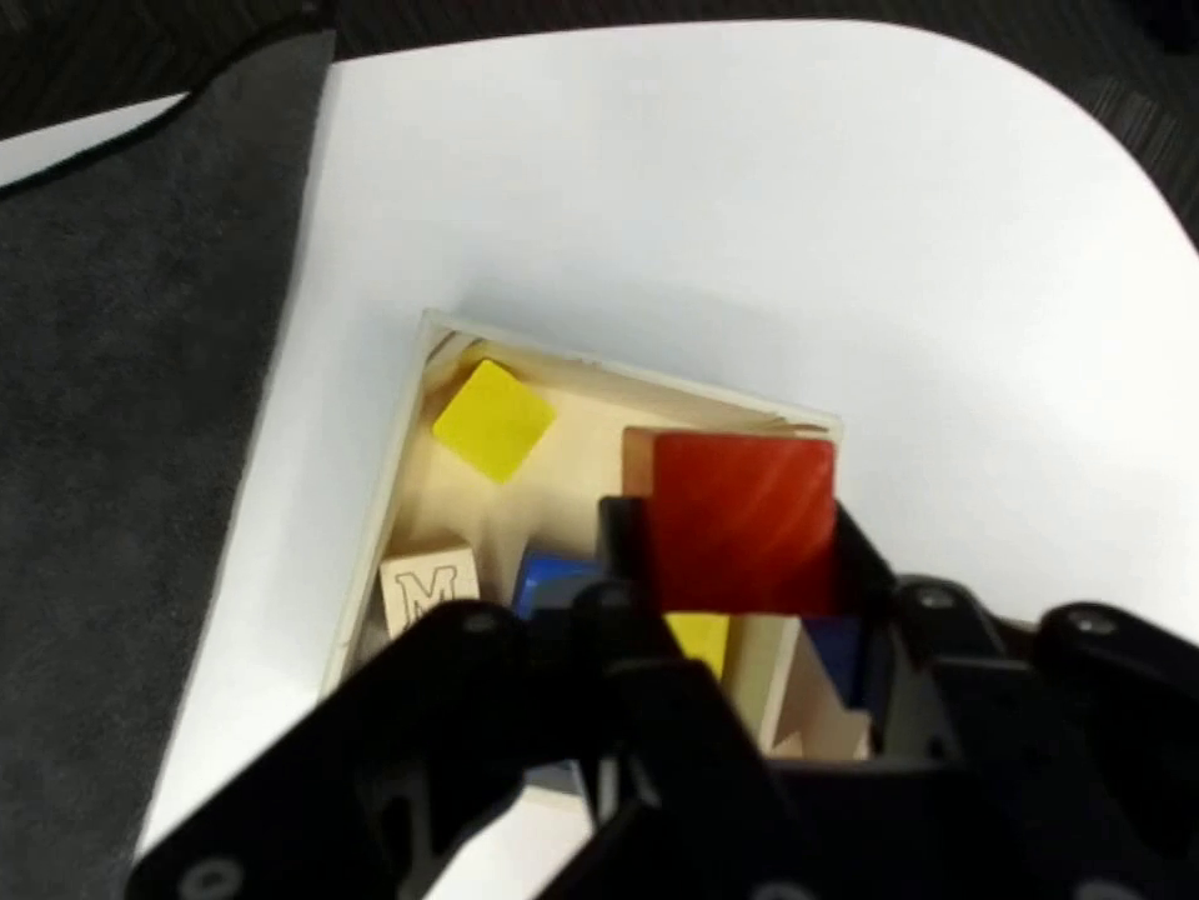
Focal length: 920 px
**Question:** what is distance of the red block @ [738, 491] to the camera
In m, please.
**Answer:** 0.152m

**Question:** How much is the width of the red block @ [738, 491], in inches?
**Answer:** 1.2in

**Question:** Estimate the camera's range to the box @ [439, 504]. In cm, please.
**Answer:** 32.3cm

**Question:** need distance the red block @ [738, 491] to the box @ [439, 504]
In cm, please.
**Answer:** 18.6cm

